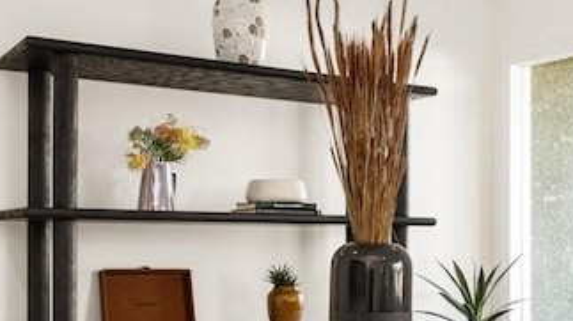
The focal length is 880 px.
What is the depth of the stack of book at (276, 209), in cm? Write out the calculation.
Endpoints: (233, 208), (318, 208)
True size: about 32.8 cm
Size in pixels = 318 - 233 = 85 px
Depth = focal length * true size / size in pixels = 880 * 32.8 / 85 = 339.6 cm
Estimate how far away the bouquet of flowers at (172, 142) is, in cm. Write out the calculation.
Endpoints: (127, 166), (208, 137)
True size: about 31.4 cm
Size in pixels = sqrt((208 - 127)^2 + (166 - 137)^2) = 86 px
Depth = focal length * true size / size in pixels = 880 * 31.4 / 86 = 321.3 cm
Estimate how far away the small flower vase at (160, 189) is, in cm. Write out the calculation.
Endpoints: (157, 161), (157, 211)
True size: about 18.2 cm
Size in pixels = 211 - 161 = 50 px
Depth = focal length * true size / size in pixels = 880 * 18.2 / 50 = 320.3 cm
